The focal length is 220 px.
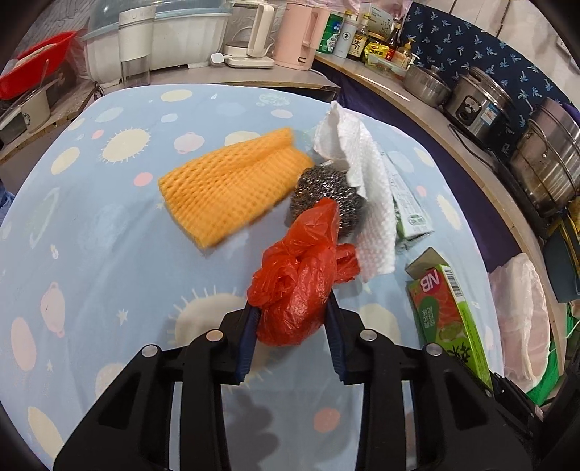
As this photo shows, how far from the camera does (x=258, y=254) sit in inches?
6.38

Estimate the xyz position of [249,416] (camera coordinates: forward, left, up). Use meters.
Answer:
(0.100, 0.025, -0.109)

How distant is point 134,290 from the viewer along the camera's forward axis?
0.121 metres

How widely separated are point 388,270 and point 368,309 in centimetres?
4.3

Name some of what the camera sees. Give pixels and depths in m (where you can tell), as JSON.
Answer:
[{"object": "steel pot", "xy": [426, 85], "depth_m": 0.543}, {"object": "rice cooker", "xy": [479, 105]}, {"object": "red basin", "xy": [36, 65]}, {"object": "pink kettle", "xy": [297, 34]}, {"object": "covered white dish rack", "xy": [174, 36]}, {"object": "big steamer pot", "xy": [547, 159]}]

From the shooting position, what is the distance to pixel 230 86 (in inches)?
12.20

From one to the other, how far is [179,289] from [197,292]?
0.013 metres

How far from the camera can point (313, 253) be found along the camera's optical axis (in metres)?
0.110

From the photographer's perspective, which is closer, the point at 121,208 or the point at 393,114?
the point at 121,208

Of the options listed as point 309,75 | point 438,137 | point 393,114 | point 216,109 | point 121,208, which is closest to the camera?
point 121,208

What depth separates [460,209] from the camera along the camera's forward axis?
30.4 cm

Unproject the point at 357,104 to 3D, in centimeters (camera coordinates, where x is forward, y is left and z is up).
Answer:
(62.0, -22.0, 43.2)

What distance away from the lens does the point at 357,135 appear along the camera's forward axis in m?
0.154

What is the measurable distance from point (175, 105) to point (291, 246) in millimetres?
289

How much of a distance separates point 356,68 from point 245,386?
86.3 centimetres

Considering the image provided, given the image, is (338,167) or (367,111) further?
(367,111)

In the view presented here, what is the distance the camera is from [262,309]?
10.1 cm

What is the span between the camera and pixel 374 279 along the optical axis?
0.578ft
